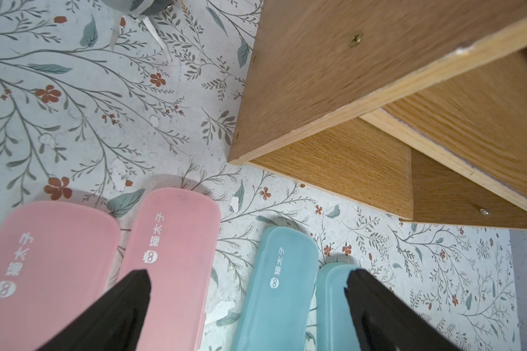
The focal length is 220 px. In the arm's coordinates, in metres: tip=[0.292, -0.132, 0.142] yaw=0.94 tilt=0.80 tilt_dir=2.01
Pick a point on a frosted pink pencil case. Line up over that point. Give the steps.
Frosted pink pencil case: at (172, 243)
Spot straight below the gripper: (197, 243)
Gap right in the image ≈ -0.021 m
Gap up in the image ≈ 0.000 m
Image right, in the arm's axes = (cos(yaw), sin(yaw)) = (cos(0.94), sin(0.94)) = (0.590, 0.808)
Image up, in the arm's axes = (-sin(yaw), cos(yaw)) = (-0.808, 0.590)
Move = gap right × image right + gap up × image up = -0.021 × (0.590, 0.808) + 0.000 × (-0.808, 0.590) = (-0.012, -0.017) m
Goal = tip + move = (0.292, -0.132) + (-0.012, -0.017) = (0.280, -0.149) m
Distance to move = √((-0.012)² + (-0.017)²) = 0.021 m
Lined up before moving (within 0.02 m)? 0.021 ≥ 0.02, so no
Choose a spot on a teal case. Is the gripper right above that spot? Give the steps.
Teal case: at (274, 314)
Spot straight below the gripper: (197, 243)
Gap right in the image ≈ 0.088 m
Gap up in the image ≈ -0.076 m
Image right, in the arm's axes = (cos(yaw), sin(yaw)) = (cos(0.94), sin(0.94)) = (0.590, 0.808)
Image up, in the arm's axes = (-sin(yaw), cos(yaw)) = (-0.808, 0.590)
Move = gap right × image right + gap up × image up = 0.088 × (0.590, 0.808) + (-0.076) × (-0.808, 0.590) = (0.113, 0.026) m
Goal = tip + move = (0.292, -0.132) + (0.113, 0.026) = (0.405, -0.106) m
Distance to move = √(0.113² + 0.026²) = 0.116 m
Lined up (within 0.02 m)? 0.116 ≥ 0.02, so no
